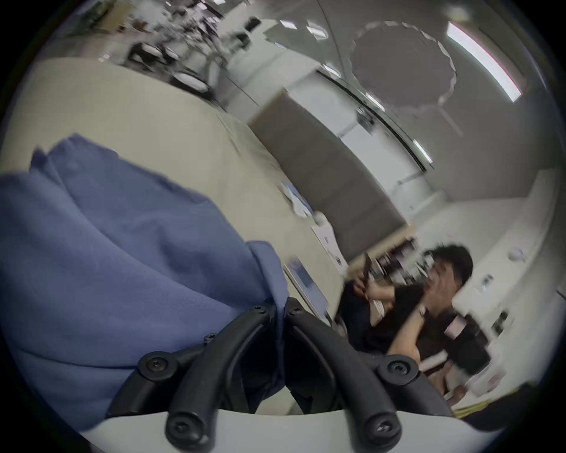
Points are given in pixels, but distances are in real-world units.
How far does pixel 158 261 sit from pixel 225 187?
24.3 cm

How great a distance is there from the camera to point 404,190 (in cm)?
459.0

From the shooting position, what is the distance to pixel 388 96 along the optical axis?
799 millimetres

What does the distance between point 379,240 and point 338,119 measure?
22.020 feet

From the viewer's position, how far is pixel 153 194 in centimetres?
15.8

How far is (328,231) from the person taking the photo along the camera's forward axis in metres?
0.703

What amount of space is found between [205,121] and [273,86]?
2503mm

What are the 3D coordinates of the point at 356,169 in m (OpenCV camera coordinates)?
(0.349, -0.274, 0.718)

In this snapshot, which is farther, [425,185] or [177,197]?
[425,185]

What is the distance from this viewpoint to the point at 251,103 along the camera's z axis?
2287 millimetres

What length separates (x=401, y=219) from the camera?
2.181 feet

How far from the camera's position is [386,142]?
467.5 centimetres

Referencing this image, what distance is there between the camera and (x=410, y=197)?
4512 millimetres

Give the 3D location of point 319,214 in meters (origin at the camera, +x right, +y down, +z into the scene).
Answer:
(0.161, -0.057, 0.739)

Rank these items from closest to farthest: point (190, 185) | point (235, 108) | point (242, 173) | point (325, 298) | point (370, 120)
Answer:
point (190, 185)
point (325, 298)
point (242, 173)
point (235, 108)
point (370, 120)

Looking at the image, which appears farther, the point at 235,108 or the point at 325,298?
the point at 235,108

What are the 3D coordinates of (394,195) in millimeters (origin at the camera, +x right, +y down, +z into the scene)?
(3732, -1079, 4750)

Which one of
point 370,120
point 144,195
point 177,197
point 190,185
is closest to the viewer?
point 144,195

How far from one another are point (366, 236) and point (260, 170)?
0.549 m

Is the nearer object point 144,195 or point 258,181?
point 144,195

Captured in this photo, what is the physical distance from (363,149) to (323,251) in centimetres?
601.0

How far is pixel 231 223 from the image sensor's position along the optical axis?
0.932 feet

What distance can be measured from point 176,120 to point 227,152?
0.181 meters
